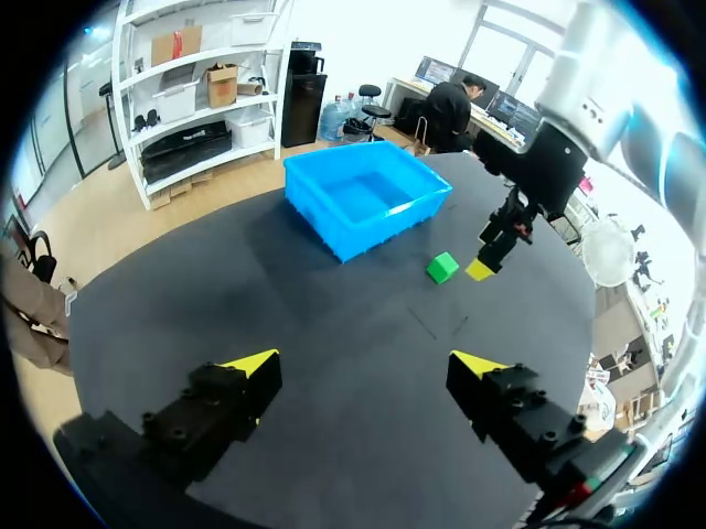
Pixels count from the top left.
Is the point at (286, 271) further away from the camera than the point at (451, 241)? Format: JSON
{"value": false}
What is the depth value of the point at (546, 363)? Give it in meters. Format: JSON
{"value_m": 0.280}
How far does the point at (295, 128) lie from the point of view of this shot? Give it in meters. Format: JSON
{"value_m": 1.619}
How far is the point at (348, 112) from where the picture was taken? Give it in meters. Format: JSON
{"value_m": 1.809}
